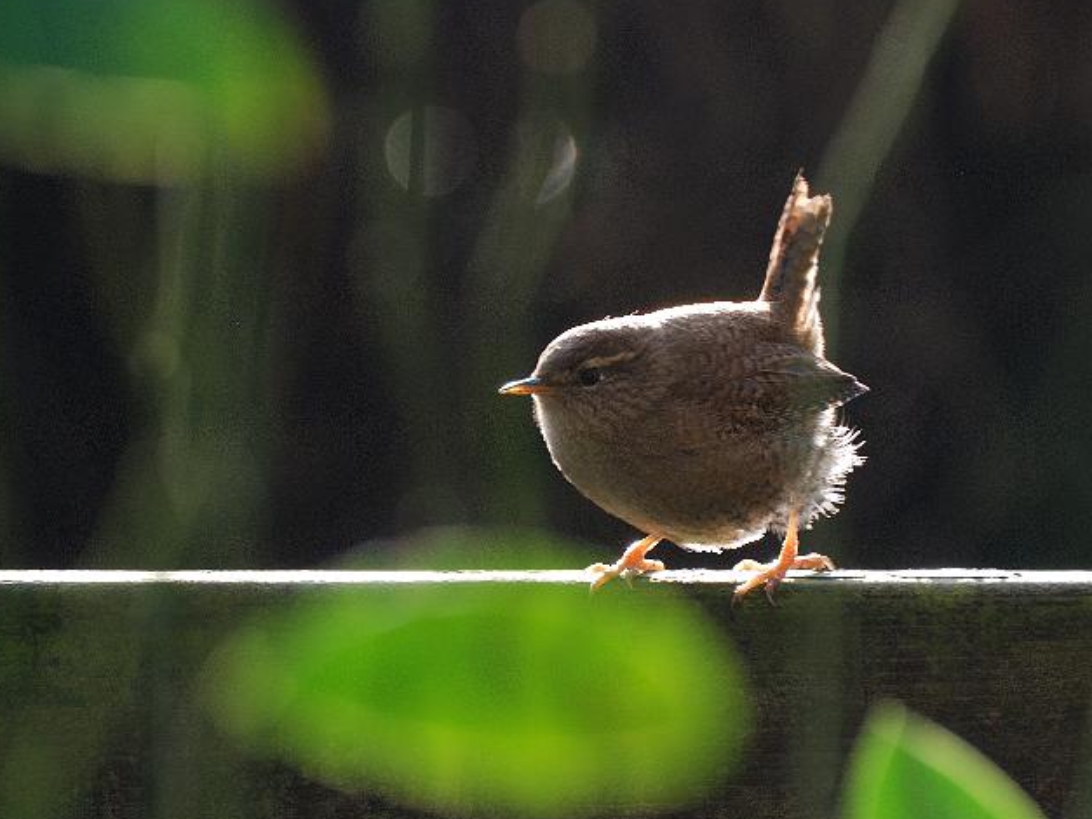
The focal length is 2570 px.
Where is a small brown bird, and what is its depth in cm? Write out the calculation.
Pixel: (706, 413)
Opposite edges: (591, 567), (831, 215)
Size in the image = √((831 − 591)² + (567 − 215)²) = 426 px
Physical size ≈ 8.2 cm
Distance from the camera = focal length × physical size ÷ size in the image = 2570 × 8.2 ÷ 426 = 49.5 cm
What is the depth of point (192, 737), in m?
0.301
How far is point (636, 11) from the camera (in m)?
0.566
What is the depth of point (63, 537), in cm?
56.5
